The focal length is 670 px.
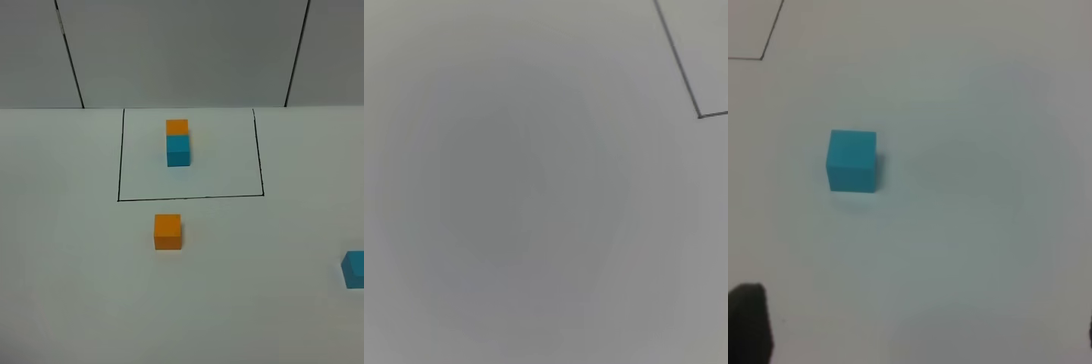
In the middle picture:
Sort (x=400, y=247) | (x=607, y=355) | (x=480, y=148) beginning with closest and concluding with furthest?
(x=607, y=355) → (x=400, y=247) → (x=480, y=148)

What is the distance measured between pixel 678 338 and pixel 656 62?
0.229 metres

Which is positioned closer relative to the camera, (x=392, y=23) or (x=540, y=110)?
(x=540, y=110)

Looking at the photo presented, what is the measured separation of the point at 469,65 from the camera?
1.798ft

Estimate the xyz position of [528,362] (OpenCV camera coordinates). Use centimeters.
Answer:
(-1.1, 11.3, 41.6)

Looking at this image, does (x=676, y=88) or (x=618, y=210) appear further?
(x=676, y=88)

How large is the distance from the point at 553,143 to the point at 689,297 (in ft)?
0.497

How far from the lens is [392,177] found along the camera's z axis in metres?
0.492

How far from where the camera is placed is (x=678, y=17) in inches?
22.59

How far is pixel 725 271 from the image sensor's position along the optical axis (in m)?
0.448

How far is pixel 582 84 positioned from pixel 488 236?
0.152 m

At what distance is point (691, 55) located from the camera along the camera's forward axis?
550 millimetres

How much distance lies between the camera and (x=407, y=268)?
0.452m

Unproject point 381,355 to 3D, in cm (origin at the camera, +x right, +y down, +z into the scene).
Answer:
(-10.4, 11.1, 42.0)

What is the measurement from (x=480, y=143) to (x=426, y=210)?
0.069 meters

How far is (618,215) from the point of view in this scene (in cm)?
47.1

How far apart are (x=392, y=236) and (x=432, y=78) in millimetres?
145

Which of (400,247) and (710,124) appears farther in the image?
(710,124)

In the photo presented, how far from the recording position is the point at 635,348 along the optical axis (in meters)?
0.421

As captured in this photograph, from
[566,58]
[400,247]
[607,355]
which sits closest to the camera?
[607,355]

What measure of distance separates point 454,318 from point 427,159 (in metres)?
0.129

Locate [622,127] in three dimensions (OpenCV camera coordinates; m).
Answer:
(0.058, -0.042, 0.513)

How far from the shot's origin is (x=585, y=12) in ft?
1.894
